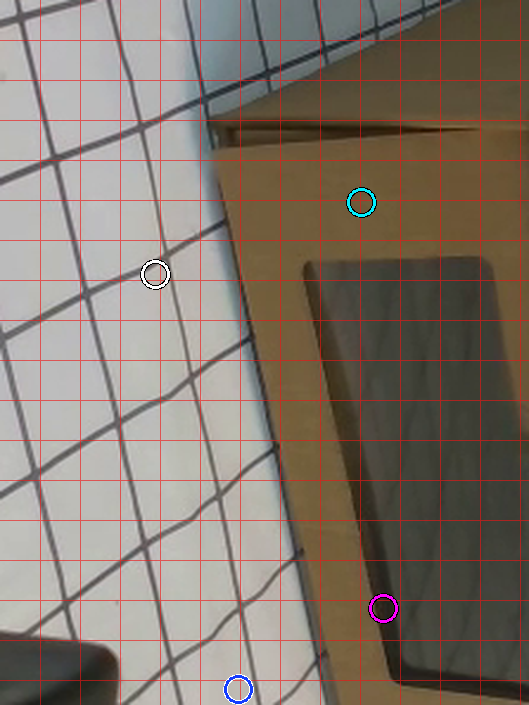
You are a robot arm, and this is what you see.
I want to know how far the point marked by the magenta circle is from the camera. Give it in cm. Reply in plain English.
I'd say 57.5 centimeters.
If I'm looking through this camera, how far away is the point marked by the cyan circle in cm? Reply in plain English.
The depth is 49.4 centimeters.
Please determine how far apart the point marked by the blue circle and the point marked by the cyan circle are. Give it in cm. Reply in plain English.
Looks like 19.6 centimeters.
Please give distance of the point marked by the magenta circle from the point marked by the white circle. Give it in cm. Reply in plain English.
It comes to 16.7 centimeters.
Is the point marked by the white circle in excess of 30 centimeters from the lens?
yes
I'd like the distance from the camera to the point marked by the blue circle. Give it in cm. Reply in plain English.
Roughly 56.5 centimeters.
